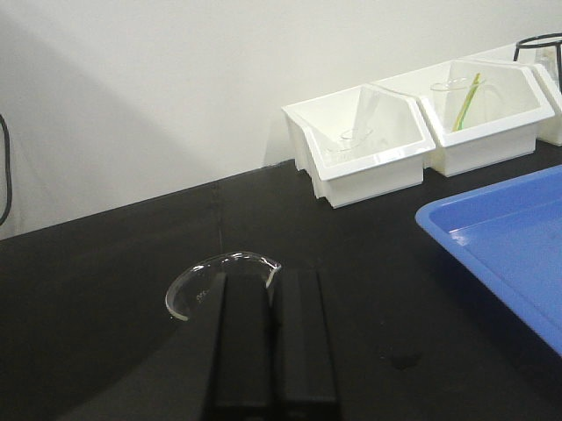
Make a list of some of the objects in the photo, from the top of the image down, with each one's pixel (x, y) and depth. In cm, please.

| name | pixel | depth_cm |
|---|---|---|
| white plastic bin | [506, 111] | 61.2 |
| green straw | [457, 125] | 64.4 |
| white plastic bin | [362, 142] | 69.8 |
| blue plastic tray | [508, 234] | 43.5 |
| clear glass bowl | [219, 267] | 45.6 |

